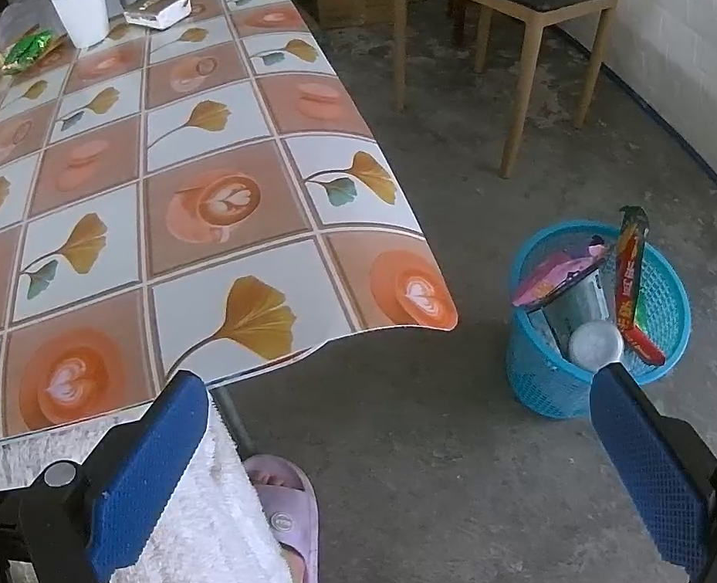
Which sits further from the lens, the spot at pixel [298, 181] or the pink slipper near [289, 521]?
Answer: the pink slipper near [289, 521]
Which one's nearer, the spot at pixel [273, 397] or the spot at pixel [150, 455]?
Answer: the spot at pixel [150, 455]
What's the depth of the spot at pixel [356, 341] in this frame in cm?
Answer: around 76.4 cm
